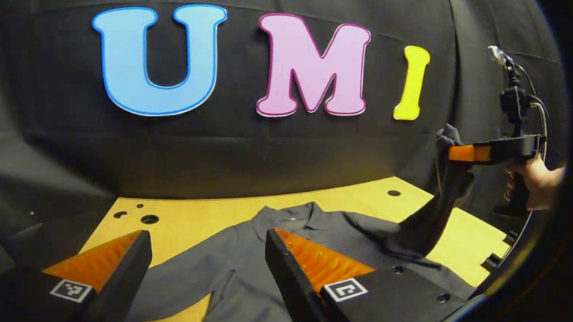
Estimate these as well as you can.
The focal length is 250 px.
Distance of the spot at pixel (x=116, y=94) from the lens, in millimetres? 448
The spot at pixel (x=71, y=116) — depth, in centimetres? 42.7
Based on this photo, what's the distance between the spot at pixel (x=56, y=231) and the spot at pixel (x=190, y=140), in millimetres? 572
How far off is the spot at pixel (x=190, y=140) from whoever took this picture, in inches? 23.8
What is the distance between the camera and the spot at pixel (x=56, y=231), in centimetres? 47.3
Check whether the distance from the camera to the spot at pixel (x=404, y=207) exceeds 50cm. yes
